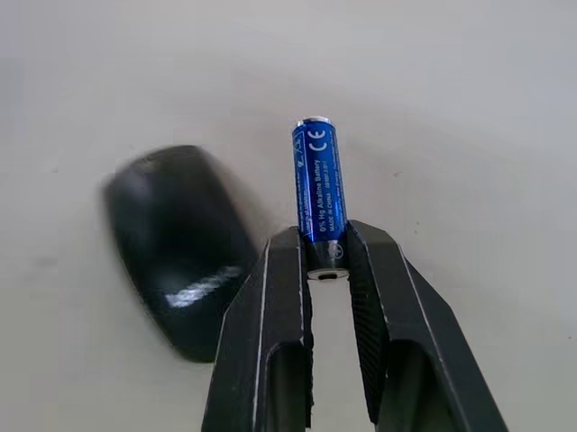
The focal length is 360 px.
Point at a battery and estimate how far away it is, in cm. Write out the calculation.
Pixel: (317, 180)
Opposite edges: (296, 199), (343, 196)
Size in the image = √((343 − 296)² + (199 − 196)²) = 47 px
True size ≈ 1.3 cm
Depth = focal length × true size ÷ size in the image = 360 × 1.3 ÷ 47 = 10.0 cm
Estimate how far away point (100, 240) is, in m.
0.159
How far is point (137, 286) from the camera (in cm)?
14.1
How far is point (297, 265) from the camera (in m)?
0.075
